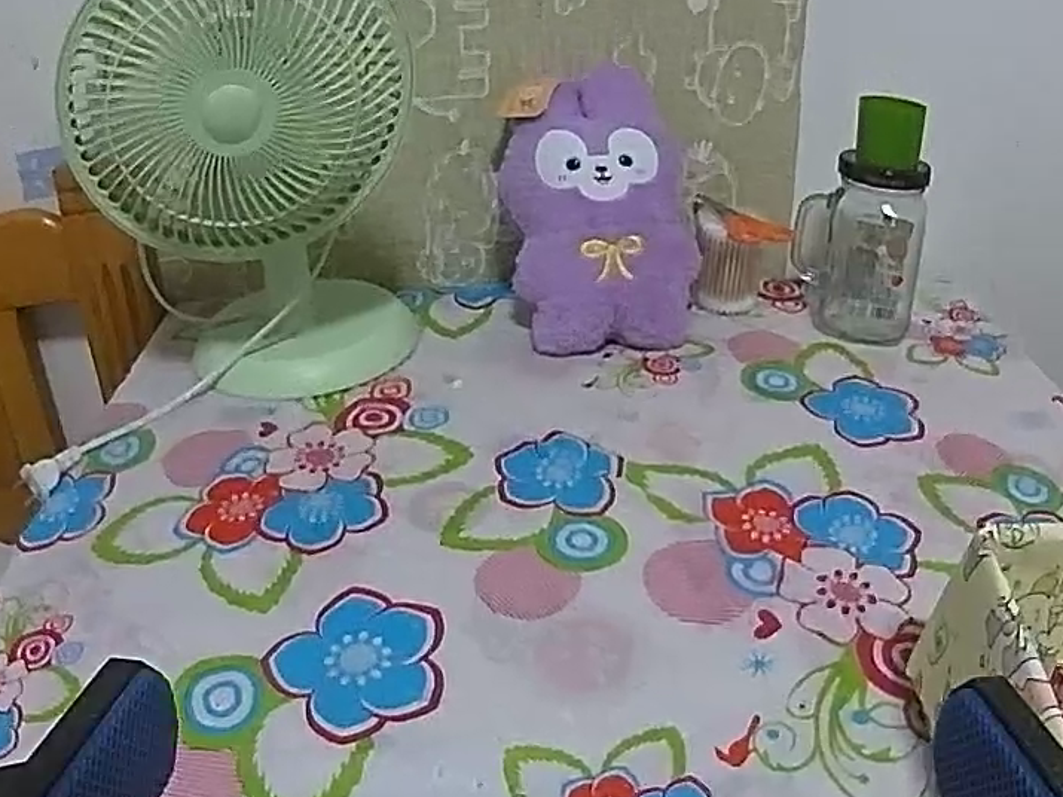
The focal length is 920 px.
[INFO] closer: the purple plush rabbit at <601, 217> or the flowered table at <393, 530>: The flowered table.
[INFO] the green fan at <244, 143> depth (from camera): 48.3 cm.
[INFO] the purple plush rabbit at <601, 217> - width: 13.2 cm.
